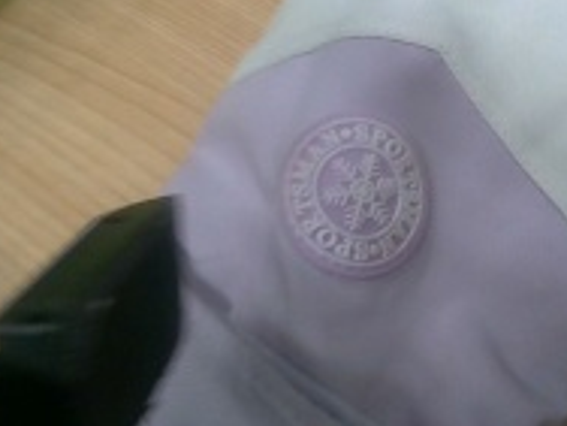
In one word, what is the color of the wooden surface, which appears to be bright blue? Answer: Tan
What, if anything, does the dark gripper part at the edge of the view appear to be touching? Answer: The purple fabric item
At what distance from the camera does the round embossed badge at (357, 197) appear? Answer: 118 mm
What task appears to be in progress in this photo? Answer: The gripper appears to be handling a fabric item on a surface.
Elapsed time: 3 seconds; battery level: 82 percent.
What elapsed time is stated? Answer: 3 seconds
